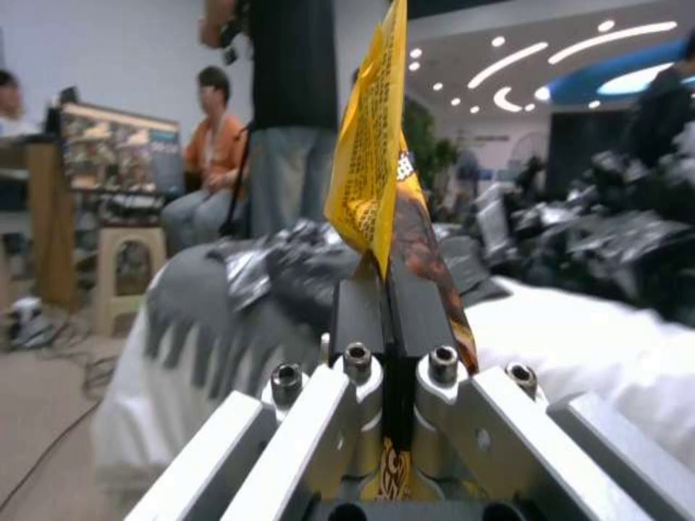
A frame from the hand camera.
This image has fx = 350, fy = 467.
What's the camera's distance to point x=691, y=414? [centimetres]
26.8 centimetres
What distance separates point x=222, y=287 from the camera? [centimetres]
59.3 centimetres
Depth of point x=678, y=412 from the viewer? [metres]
0.271 metres
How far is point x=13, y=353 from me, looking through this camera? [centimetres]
141.1 centimetres
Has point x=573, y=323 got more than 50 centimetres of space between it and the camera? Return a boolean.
False
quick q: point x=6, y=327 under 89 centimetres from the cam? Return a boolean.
False
